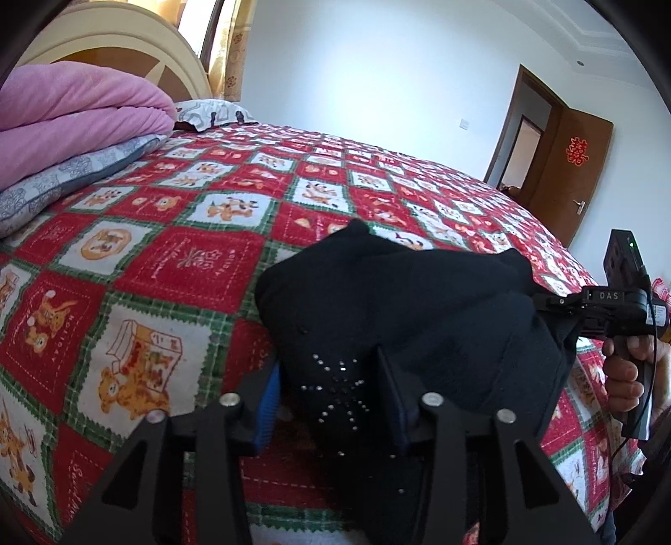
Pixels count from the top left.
<question>how far away is the red patchwork bedspread at (176, 260) from the camera in this shot</question>
<answer>roughly 16.5 cm</answer>
<question>Quick one: depth of pixel (496, 335)?</question>
<answer>roughly 12.7 cm</answer>
<question>Quick one: depth of the black pants at (403, 319)?</question>
<answer>roughly 12.1 cm</answer>
<question>I want to know how far pixel (445, 336) is from the camera.</question>
<answer>roughly 12.1 cm</answer>
<question>Guess how far pixel (313, 324) is from the lens.</question>
<answer>roughly 10.8 cm</answer>
<question>What's the depth to pixel (379, 256)?</question>
<answer>roughly 14.0 cm</answer>
<question>Determine whether pixel (287, 158) is positioned farther from the camera than pixel (220, 360). True or false?</question>
<answer>true</answer>
